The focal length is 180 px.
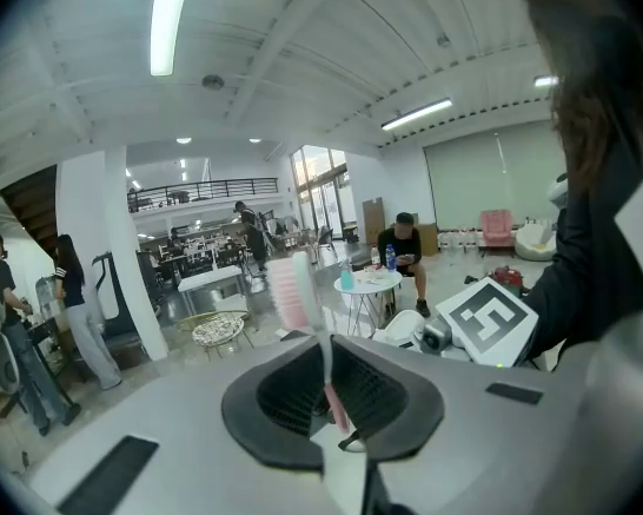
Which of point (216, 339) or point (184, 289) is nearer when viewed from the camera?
point (216, 339)

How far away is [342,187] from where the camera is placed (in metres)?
5.66

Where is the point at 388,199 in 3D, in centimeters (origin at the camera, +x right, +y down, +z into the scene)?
(178.2, -155.0, 442.5)

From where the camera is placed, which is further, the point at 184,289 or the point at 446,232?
the point at 446,232

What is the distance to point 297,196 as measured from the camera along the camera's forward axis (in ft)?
18.18

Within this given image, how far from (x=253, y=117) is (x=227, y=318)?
260.8 cm

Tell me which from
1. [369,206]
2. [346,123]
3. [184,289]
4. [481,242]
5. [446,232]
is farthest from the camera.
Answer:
[369,206]

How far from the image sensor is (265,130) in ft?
7.38

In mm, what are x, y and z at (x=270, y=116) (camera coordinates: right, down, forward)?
(-758, -2053, 2108)

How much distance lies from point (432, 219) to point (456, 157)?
5.106 feet

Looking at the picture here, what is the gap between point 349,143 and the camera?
3413mm

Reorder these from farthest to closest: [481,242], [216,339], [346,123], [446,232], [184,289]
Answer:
[446,232] → [481,242] → [346,123] → [184,289] → [216,339]

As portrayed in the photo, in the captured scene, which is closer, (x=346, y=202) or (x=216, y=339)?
(x=216, y=339)

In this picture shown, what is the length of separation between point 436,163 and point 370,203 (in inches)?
78.21

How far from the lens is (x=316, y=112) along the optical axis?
2238mm

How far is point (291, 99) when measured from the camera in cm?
183.7

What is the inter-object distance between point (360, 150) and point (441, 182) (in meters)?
2.04

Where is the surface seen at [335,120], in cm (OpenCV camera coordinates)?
(22.0, -233.3, 255.3)

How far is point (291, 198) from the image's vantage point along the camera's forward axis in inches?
217.96

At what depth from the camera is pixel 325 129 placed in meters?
2.82

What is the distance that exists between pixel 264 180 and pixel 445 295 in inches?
217.39

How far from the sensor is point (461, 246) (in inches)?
138.78

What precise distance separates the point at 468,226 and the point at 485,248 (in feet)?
2.10
